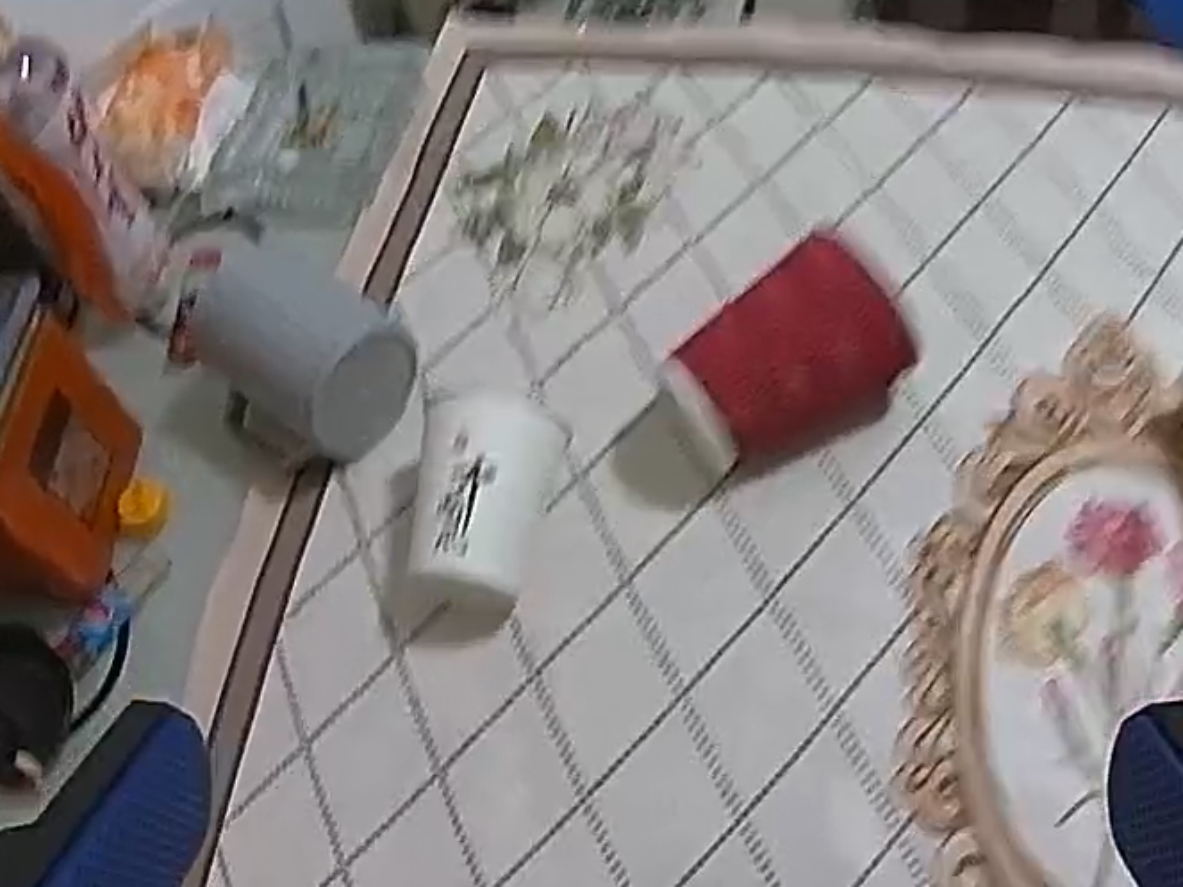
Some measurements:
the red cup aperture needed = 8 centimeters
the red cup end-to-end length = 11 centimeters
